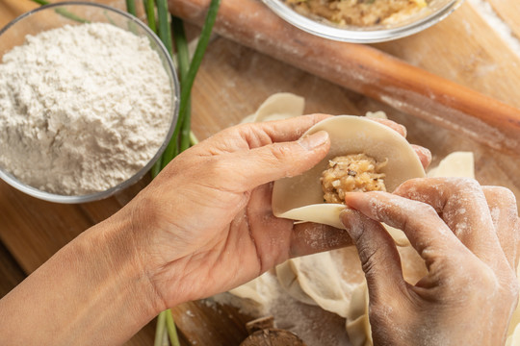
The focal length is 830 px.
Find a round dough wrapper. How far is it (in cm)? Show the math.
Pixel: (344, 142)
Endpoints: (273, 210), (400, 135)
Apparent size = √((400 − 273)² + (210 − 135)²) = 147 px
Actual size ≈ 8.5 cm
Depth = focal length × actual size ÷ apparent size = 830 × 8.5 ÷ 147 = 48.0 cm
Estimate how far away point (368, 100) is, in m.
0.56
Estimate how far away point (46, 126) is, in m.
0.50
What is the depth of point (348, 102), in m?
0.56
